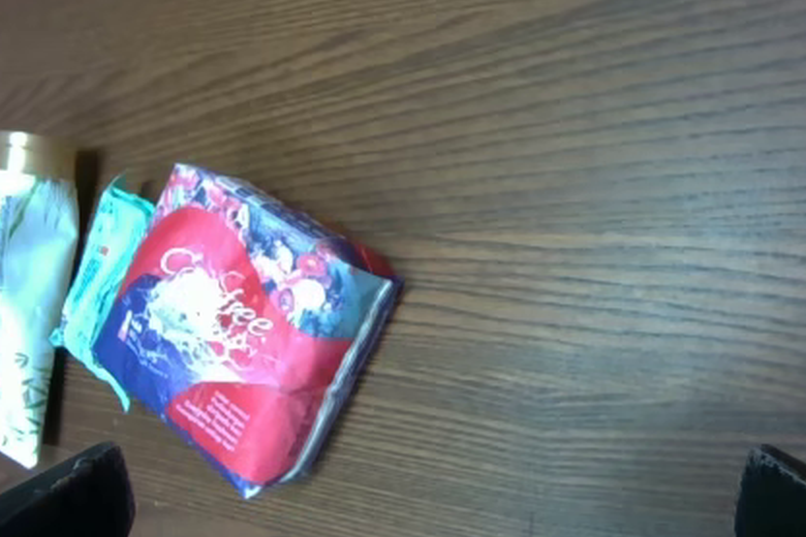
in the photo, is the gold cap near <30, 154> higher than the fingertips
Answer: Yes.
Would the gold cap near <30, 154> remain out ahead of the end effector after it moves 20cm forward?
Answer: Yes
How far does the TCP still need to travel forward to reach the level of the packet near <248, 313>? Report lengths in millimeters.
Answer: Approximately 181mm.
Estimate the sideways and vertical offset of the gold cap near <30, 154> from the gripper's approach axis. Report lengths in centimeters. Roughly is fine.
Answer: Aligning the claw with the gold cap near <30, 154> in the end effector's frame takes 26cm to the left and 4cm down.
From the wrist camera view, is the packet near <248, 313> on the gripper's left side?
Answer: Yes
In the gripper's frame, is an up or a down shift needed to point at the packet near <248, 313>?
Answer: In the gripper's own frame, pointing straight at the packet near <248, 313> requires the gripper to move down.
